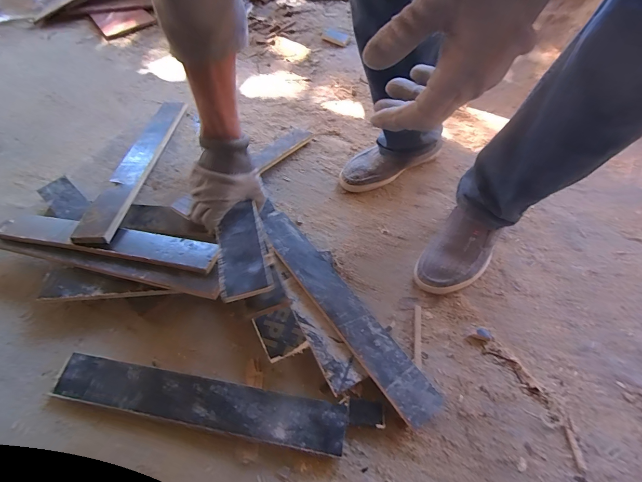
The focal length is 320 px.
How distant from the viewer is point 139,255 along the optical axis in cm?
54.5

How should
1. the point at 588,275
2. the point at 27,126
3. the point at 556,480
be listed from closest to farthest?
the point at 556,480 < the point at 588,275 < the point at 27,126

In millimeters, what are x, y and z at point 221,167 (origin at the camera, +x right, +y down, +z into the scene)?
(-147, -108, 466)

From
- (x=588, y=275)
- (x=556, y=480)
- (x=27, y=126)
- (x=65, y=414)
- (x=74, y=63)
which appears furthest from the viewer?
(x=74, y=63)

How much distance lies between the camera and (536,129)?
39.0 centimetres

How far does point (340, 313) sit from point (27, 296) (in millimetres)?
572

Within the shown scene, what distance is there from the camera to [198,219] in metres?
0.482

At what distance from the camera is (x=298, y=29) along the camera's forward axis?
119.9 centimetres

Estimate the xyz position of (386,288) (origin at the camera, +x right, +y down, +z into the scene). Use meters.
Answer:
(0.118, 0.086, 0.569)

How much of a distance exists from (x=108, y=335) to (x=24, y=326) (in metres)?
0.161

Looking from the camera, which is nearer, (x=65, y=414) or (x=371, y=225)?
(x=65, y=414)

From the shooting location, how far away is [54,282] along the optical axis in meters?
0.538

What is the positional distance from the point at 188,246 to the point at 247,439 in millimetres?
325

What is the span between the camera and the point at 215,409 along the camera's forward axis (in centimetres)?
44.5

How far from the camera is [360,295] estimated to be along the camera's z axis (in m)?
0.565

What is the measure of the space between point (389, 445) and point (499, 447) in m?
0.146

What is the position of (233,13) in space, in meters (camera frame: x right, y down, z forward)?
(-0.098, -0.257, 0.357)

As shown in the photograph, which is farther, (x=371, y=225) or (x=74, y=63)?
(x=74, y=63)

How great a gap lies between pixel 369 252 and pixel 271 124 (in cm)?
48.8

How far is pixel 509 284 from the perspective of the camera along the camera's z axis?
56.1cm

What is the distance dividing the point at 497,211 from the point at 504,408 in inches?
11.56

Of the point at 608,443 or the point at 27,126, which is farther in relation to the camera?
the point at 27,126

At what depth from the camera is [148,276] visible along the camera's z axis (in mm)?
529
